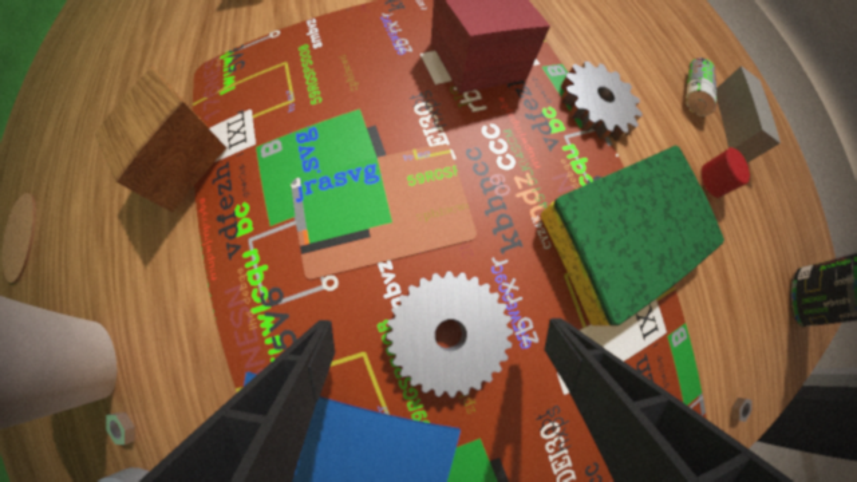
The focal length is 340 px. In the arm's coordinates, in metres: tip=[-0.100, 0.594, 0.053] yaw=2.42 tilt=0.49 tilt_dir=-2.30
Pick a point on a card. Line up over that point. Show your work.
Card: pixel (380, 210)
Where the gripper would land: (437, 335)
Error right in the image ≈ -0.027 m
Error up in the image ≈ 0.059 m
Image right, in the arm's axes = (cos(yaw), sin(yaw)) = (cos(2.42), sin(2.42)) = (-0.751, 0.661)
Image up, in the arm's axes = (-sin(yaw), cos(yaw)) = (-0.661, -0.751)
Move = error right * image right + error up * image up = -0.027 * (-0.751, 0.661) + 0.059 * (-0.661, -0.751) = (-0.019, -0.062) m
New position = tip + move = (-0.100, 0.594) + (-0.019, -0.062) = (-0.119, 0.532) m
Distance to move = sqrt((-0.019)^2 + (-0.062)^2) = 0.065 m
Already lined up (within 0.02 m)? 0.065 >= 0.02, so no
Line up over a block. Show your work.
Block: pixel (157, 142)
Where the gripper would land: (437, 335)
Error right in the image ≈ -0.137 m
Error up in the image ≈ 0.083 m
Image right, in the arm's axes = (cos(yaw), sin(yaw)) = (cos(2.42), sin(2.42)) = (-0.751, 0.661)
Image up, in the arm's axes = (-sin(yaw), cos(yaw)) = (-0.661, -0.751)
Move = error right * image right + error up * image up = -0.137 * (-0.751, 0.661) + 0.083 * (-0.661, -0.751) = (0.048, -0.153) m
New position = tip + move = (-0.100, 0.594) + (0.048, -0.153) = (-0.052, 0.441) m
Distance to move = sqrt(0.048^2 + (-0.153)^2) = 0.160 m
Already lined up (within 0.02 m)? 0.160 >= 0.02, so no
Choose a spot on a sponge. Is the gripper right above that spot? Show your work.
Sponge: pixel (632, 234)
Where the gripper would land: (437, 335)
Error right in the image ≈ 0.093 m
Error up in the image ≈ 0.042 m
Image right, in the arm's axes = (cos(yaw), sin(yaw)) = (cos(2.42), sin(2.42)) = (-0.751, 0.661)
Image up, in the arm's axes = (-sin(yaw), cos(yaw)) = (-0.661, -0.751)
Move = error right * image right + error up * image up = 0.093 * (-0.751, 0.661) + 0.042 * (-0.661, -0.751) = (-0.098, 0.030) m
New position = tip + move = (-0.100, 0.594) + (-0.098, 0.030) = (-0.198, 0.624) m
Distance to move = sqrt((-0.098)^2 + 0.030^2) = 0.102 m
Lined up (within 0.02 m)? 0.102 >= 0.02, so no
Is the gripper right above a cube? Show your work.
Cube: pixel (486, 40)
Where the gripper would land: (437, 335)
Error right in the image ≈ 0.024 m
Error up in the image ≈ 0.136 m
Image right, in the arm's axes = (cos(yaw), sin(yaw)) = (cos(2.42), sin(2.42)) = (-0.751, 0.661)
Image up, in the arm's axes = (-sin(yaw), cos(yaw)) = (-0.661, -0.751)
Move = error right * image right + error up * image up = 0.024 * (-0.751, 0.661) + 0.136 * (-0.661, -0.751) = (-0.108, -0.086) m
New position = tip + move = (-0.100, 0.594) + (-0.108, -0.086) = (-0.208, 0.508) m
Distance to move = sqrt((-0.108)^2 + (-0.086)^2) = 0.138 m
Lined up (within 0.02 m)? 0.138 >= 0.02, so no
